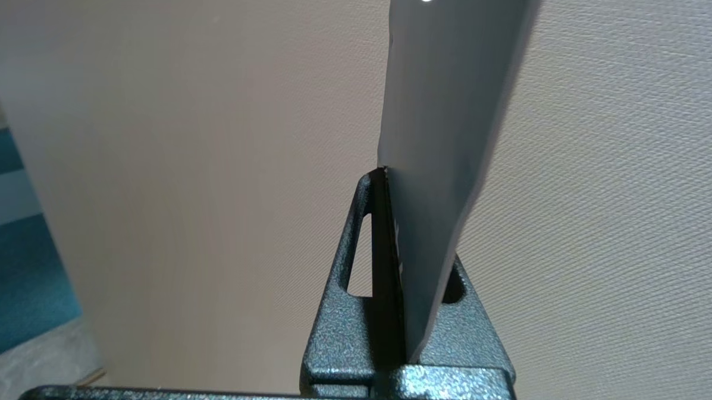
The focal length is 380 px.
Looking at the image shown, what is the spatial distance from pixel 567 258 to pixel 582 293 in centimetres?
1.5

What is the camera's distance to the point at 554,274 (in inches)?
5.76

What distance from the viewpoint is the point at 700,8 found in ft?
0.324

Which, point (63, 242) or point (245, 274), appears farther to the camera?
point (63, 242)

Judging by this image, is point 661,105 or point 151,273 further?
point 151,273

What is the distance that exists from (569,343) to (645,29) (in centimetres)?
11.4

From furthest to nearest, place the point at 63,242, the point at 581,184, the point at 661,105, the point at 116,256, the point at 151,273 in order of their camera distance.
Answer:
the point at 63,242 → the point at 116,256 → the point at 151,273 → the point at 581,184 → the point at 661,105

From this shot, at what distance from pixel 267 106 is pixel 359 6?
80 millimetres

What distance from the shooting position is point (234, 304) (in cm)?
32.6

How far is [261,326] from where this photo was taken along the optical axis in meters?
0.308

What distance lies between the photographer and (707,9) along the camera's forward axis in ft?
0.322

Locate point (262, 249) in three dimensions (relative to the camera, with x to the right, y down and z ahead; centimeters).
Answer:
(-6.6, 3.5, 26.8)

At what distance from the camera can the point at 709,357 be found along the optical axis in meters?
0.125

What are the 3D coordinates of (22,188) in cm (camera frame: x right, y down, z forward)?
(-145.5, -5.0, 165.0)

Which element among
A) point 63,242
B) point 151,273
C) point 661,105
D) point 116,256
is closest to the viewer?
point 661,105

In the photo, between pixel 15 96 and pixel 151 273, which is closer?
pixel 151 273

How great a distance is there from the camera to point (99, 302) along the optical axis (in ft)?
2.180

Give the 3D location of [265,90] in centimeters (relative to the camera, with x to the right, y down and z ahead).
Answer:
(-4.9, -6.0, 20.9)

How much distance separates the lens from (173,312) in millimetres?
431

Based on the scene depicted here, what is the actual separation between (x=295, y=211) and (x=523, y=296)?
5.17 inches

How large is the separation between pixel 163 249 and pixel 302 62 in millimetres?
283

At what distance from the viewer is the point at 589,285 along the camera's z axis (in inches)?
5.50

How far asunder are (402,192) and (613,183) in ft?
0.259
